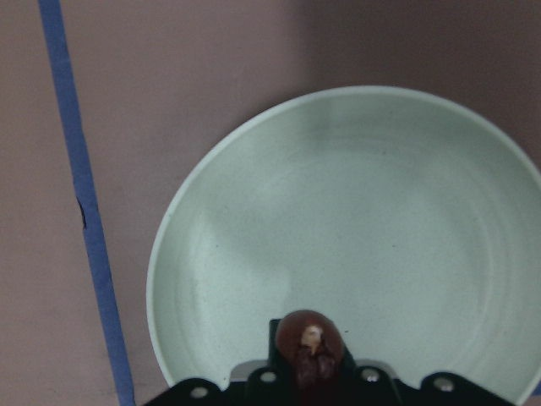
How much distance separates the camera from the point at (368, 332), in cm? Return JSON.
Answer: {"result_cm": 21.2}
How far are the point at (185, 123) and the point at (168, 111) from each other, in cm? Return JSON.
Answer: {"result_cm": 1.0}
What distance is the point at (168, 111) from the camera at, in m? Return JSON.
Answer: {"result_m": 0.193}
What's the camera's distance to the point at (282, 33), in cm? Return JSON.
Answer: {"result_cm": 18.6}
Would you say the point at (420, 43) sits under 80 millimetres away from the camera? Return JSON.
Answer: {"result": false}
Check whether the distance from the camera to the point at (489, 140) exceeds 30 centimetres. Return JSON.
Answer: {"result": false}
